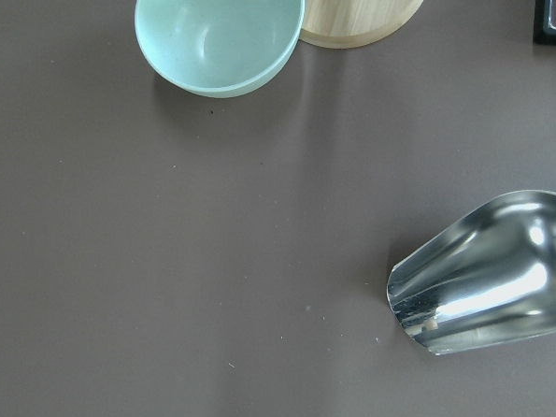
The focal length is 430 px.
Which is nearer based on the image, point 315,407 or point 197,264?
point 315,407

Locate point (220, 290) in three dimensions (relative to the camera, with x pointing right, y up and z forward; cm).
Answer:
(-4.9, -6.9, 36.2)

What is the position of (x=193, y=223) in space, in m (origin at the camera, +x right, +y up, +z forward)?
(-0.073, -0.013, 0.372)

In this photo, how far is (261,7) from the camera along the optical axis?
14.62 inches

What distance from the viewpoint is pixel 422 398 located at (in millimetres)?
330

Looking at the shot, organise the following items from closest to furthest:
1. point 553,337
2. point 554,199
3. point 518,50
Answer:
point 554,199
point 553,337
point 518,50

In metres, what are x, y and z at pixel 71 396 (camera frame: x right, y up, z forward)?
(-0.177, -0.161, 0.368)

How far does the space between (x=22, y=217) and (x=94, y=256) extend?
0.082m

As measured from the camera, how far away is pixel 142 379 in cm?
36.2

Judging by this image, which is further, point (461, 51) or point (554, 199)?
point (461, 51)

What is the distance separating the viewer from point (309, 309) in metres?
0.350

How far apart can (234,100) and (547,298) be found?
285 millimetres

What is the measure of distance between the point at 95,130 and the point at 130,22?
0.107m

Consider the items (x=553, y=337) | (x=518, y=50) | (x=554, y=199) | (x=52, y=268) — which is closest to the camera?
(x=554, y=199)

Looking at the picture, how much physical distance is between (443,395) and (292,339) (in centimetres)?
12.1

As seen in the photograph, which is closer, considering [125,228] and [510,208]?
[510,208]

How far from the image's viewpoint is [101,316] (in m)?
0.373

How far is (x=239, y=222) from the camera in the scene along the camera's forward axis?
36.7cm

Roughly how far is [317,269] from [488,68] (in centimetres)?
21.5

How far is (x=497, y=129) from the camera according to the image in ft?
1.137

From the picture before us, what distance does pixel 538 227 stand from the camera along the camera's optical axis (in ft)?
0.958

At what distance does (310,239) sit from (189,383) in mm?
155

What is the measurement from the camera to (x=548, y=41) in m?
0.345
